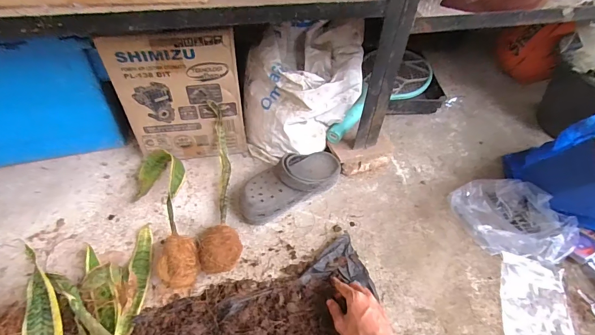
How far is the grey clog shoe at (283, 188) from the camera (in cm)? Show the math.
Edges: (240, 212), (338, 159)
Physical span parallel to the image plane ≈ 23.4 cm
Span in the image = √((338 − 240)² + (212 − 159)²) = 111 px
Focal length ≈ 350 px
Depth = focal length × physical span ÷ span in the image = 350 × 23.4 ÷ 111 = 73.8 cm
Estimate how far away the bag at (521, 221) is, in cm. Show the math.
Edges: (450, 207), (578, 229)
Physical span parallel to the image plane ≈ 26.1 cm
Span in the image = √((578 − 450)² + (229 − 207)²) = 130 px
Depth = focal length × physical span ÷ span in the image = 350 × 26.1 ÷ 130 = 70.3 cm
